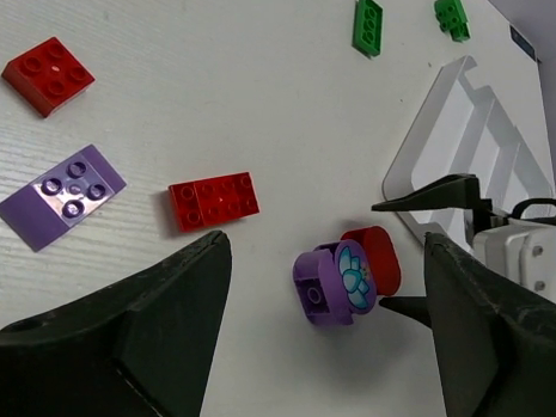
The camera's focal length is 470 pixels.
Operator: Suppose a robot drags the white tray at pixel [462, 132] a little to the left. Relative to the image, is that toward the centre or away from the centre?
A: toward the centre
B: away from the centre
Robot: A
Operator: Which way does the purple brick at pixel [57, 200] travel if it's shoved outward, away from the photo's middle, left or right?
A: right
B: left
Robot: B
